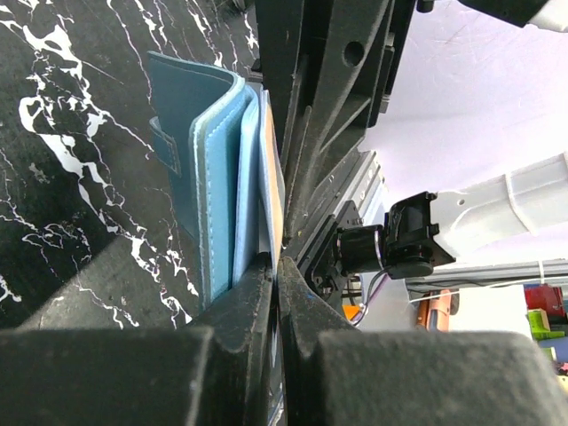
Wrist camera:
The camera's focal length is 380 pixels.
Which one is closer to the lens, pixel (x=427, y=219) or pixel (x=540, y=322), in this image? Measured from the camera, the closer of pixel (x=427, y=219) and pixel (x=540, y=322) is pixel (x=427, y=219).
Is pixel (x=467, y=91) further away from the camera than pixel (x=194, y=159)? (yes/no) Yes.
Is pixel (x=174, y=265) less than 40 cm away from where the picture was taken? (yes/no) Yes.
What is the depth value of pixel (x=502, y=32)? The distance from the camera to pixel (x=502, y=32) comes out to 57.8 cm.
